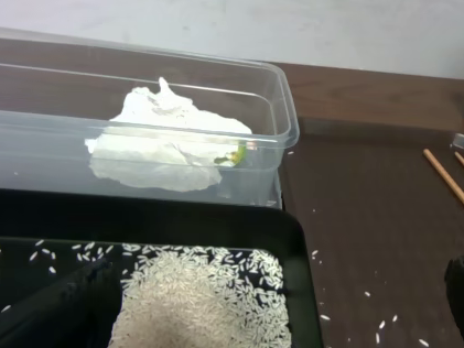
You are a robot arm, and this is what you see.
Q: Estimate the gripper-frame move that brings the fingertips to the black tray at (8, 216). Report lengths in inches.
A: Left 7.6 in / down 3.1 in / forward 5.2 in
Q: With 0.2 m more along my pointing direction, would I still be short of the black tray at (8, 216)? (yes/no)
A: No
